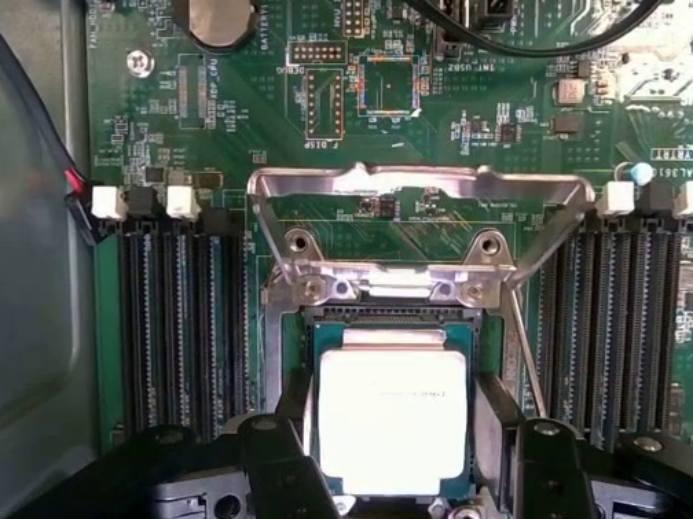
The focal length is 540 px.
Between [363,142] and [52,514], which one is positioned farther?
[363,142]

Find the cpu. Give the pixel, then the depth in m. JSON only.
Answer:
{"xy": [392, 419], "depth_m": 0.156}

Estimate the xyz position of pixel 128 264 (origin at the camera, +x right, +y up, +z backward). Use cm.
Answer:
(-6.5, -0.1, -16.0)

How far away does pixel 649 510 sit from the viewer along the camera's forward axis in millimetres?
93

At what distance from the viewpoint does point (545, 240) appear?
0.502 ft

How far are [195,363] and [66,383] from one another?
37mm

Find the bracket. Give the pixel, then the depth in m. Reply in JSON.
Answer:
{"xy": [420, 187], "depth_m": 0.157}

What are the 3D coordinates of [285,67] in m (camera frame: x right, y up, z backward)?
(-0.018, 0.056, -0.156)

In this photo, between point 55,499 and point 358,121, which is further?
point 358,121

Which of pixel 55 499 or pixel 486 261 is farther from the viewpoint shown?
pixel 486 261

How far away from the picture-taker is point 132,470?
0.302ft

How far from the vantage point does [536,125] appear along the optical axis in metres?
0.154

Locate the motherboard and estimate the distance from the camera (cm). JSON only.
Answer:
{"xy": [252, 114], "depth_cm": 15.8}

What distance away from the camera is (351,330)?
158 millimetres

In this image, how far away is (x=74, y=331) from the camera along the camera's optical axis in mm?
161

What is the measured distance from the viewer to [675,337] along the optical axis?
0.161 m

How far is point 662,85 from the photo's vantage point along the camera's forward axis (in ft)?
0.497

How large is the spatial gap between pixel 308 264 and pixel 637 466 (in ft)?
0.309

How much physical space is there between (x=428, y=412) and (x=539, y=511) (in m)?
0.077

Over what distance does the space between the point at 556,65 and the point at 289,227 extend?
0.295 ft
